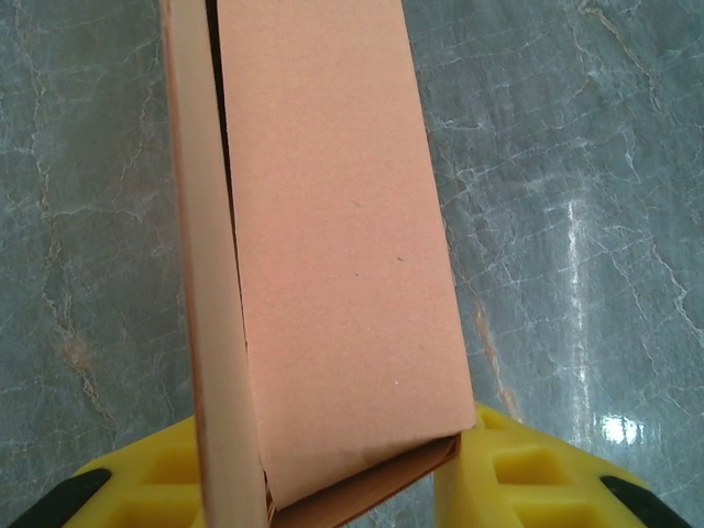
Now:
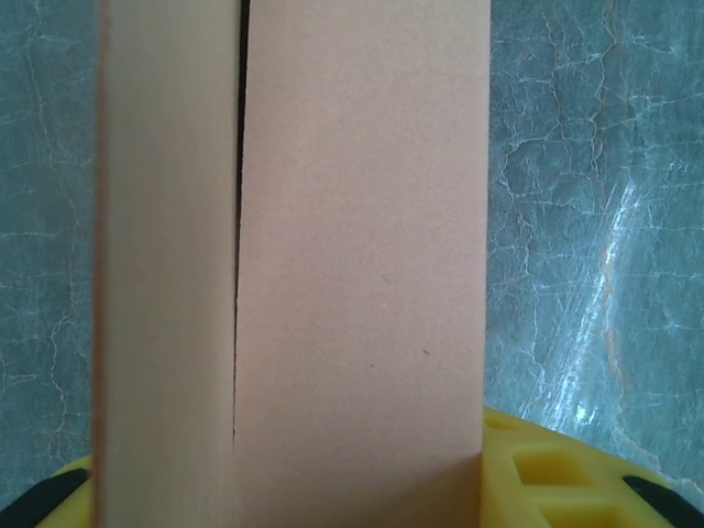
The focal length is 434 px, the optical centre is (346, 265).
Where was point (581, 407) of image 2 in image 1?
hidden
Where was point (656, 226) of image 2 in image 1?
[516, 280]
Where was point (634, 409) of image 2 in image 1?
hidden
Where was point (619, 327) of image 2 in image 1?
[513, 385]
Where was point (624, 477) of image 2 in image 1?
on the gripper
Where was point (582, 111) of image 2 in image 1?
hidden
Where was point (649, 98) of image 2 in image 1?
[473, 169]
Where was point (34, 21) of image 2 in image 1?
out of view
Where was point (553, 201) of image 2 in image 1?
hidden
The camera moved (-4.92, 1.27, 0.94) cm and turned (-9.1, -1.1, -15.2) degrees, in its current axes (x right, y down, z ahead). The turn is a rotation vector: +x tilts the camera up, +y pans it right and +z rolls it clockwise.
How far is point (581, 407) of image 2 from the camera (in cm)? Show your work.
Same point in image 1: hidden, so can't triangulate
Depth by eye ≈ 17.0 cm
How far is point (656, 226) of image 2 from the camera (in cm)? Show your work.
Same point in image 1: (516, 280)
Lens distortion: small
Corrected for the turn = (516, 280) rotated by (9.1, 1.1, 15.2) degrees = (525, 257)
Shift in x = 525 - 656 = -131 px
Pixels from centre = 525 - 346 = 179 px
Depth = (focal length × move right - pixels from centre × move ahead) / shift = (434 × (-4.92) - 179 × 0.94) / (-131) = (-2135.28 - 168.26) / (-131) = -2303.54 / (-131) = 17.6 cm
